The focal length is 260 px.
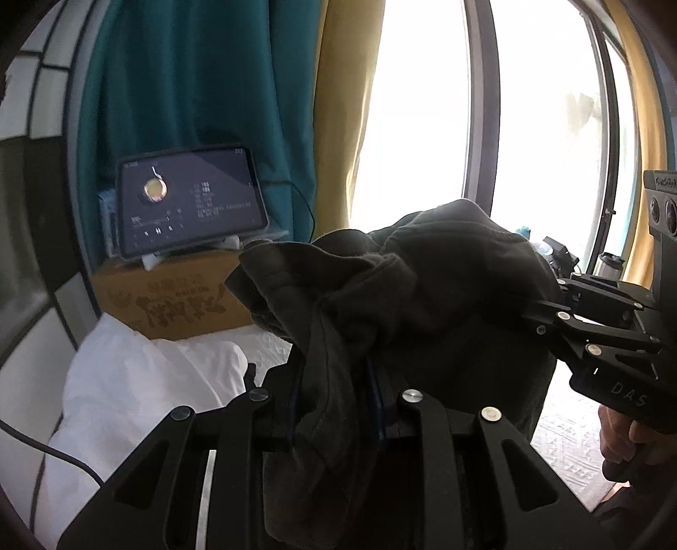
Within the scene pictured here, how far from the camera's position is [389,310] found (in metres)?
0.101

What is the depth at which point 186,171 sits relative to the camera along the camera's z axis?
0.318 meters

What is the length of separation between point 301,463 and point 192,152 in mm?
428

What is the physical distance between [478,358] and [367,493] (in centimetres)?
7.6

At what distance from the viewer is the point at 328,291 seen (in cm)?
10.1

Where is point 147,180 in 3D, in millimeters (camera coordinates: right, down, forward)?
(-274, -151, 281)

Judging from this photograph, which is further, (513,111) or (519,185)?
(519,185)

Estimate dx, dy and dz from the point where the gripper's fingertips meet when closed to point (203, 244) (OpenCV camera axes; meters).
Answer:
(-0.182, -0.090, 0.193)

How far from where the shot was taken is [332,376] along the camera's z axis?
7.9 centimetres

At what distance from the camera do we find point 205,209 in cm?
33.0

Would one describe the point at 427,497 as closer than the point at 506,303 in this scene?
Yes

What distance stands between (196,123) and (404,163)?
44.2cm

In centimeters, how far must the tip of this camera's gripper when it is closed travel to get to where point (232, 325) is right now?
29.0

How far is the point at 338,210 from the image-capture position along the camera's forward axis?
1.451 feet

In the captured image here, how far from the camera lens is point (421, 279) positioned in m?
0.112

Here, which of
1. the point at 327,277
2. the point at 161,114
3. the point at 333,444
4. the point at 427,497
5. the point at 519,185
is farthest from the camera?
the point at 519,185

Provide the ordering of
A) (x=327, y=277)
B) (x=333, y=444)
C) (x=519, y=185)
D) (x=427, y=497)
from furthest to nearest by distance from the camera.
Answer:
1. (x=519, y=185)
2. (x=327, y=277)
3. (x=333, y=444)
4. (x=427, y=497)

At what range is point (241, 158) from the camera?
372 mm

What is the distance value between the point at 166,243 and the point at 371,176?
426 mm

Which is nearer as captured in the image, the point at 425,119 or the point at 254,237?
the point at 254,237

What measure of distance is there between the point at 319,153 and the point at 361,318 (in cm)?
37.2

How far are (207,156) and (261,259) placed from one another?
0.354 meters

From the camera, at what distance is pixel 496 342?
0.106 metres

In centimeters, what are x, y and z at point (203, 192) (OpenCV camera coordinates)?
(-19.5, -13.6, 33.1)

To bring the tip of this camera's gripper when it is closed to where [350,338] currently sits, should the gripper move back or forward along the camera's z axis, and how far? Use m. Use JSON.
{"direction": "back", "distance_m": 0.034}

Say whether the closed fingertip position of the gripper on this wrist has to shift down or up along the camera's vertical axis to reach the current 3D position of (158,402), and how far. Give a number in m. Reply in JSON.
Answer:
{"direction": "down", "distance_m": 0.082}

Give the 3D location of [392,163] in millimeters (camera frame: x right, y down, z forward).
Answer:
(126, -270, 522)
